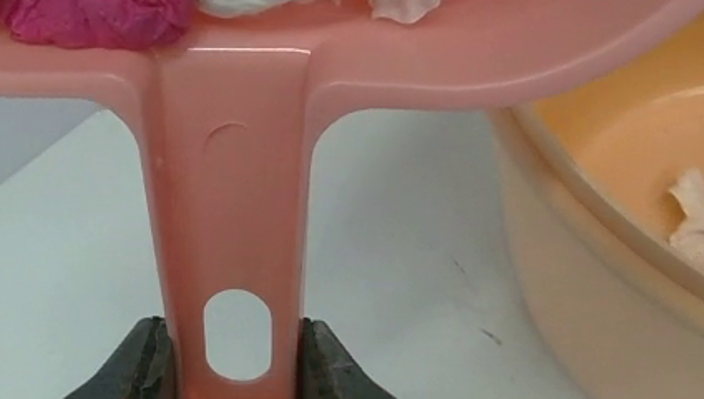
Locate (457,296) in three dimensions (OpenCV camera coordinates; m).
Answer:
(0.058, 0.053, 0.398)

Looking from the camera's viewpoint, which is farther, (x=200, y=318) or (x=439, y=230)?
(x=439, y=230)

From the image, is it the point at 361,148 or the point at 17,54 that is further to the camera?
the point at 361,148

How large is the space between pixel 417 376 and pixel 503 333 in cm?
5.0

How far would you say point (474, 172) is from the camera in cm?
42.8

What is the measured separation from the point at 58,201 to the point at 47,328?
91 millimetres

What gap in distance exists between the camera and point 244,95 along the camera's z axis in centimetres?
10.8

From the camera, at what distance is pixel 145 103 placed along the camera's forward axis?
104 mm

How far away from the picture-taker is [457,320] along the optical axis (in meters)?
0.392

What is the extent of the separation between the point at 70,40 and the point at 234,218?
0.121ft

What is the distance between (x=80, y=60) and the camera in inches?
3.99

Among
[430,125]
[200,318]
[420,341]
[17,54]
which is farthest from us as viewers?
[430,125]

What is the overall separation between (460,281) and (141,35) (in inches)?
12.62

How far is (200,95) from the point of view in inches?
4.22

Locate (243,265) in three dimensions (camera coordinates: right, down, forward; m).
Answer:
(-0.018, 0.011, 0.120)

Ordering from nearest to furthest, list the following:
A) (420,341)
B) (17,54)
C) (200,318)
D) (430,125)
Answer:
1. (17,54)
2. (200,318)
3. (420,341)
4. (430,125)

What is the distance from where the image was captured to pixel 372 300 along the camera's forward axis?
40.8 cm

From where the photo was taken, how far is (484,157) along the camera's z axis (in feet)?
1.414

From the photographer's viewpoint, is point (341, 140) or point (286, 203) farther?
point (341, 140)

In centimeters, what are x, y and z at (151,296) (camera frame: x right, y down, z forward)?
(-12.4, 6.2, 44.1)

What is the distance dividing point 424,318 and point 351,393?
0.989 feet

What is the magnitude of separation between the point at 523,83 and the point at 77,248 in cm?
42.1

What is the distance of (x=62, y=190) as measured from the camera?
487 mm
